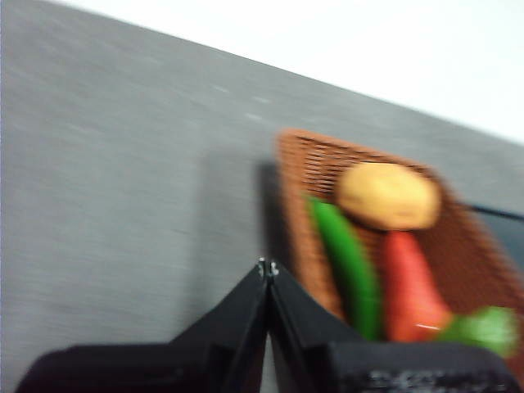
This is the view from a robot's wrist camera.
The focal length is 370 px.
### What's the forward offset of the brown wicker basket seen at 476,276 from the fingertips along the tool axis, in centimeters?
15.8 centimeters

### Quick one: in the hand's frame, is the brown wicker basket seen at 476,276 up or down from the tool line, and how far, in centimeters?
down: 10.2 centimeters

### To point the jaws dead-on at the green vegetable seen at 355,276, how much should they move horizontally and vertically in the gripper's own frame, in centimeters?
right: 6.4 centimeters, then down: 7.8 centimeters

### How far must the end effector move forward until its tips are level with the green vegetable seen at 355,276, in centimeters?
12.0 centimeters

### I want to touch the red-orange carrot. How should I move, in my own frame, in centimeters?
right: 10.0 centimeters, then down: 8.9 centimeters, then forward: 9.2 centimeters

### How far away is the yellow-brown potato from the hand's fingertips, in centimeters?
23.4 centimeters

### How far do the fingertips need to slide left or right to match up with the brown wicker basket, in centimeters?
right: 17.6 centimeters

